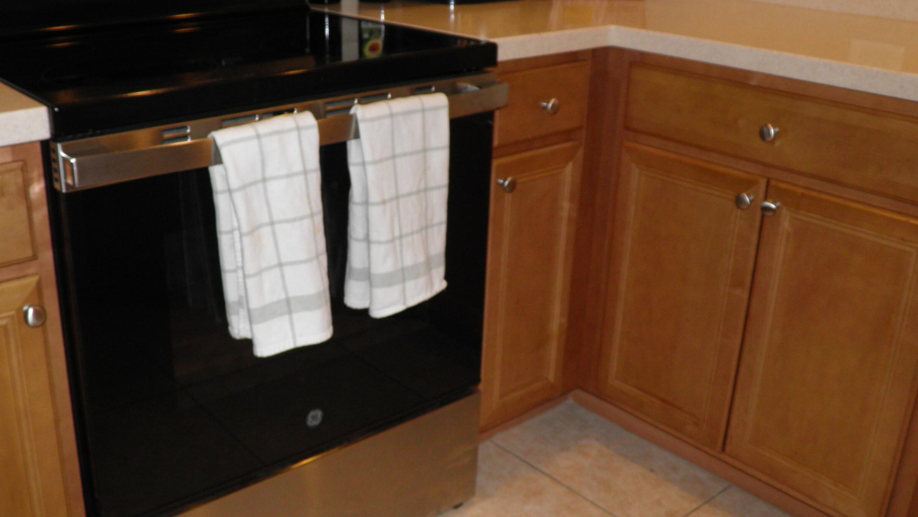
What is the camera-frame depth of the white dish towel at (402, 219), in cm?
146.8
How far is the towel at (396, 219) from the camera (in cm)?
146.8
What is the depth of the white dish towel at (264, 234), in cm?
134.3
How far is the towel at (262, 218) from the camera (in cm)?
134.3
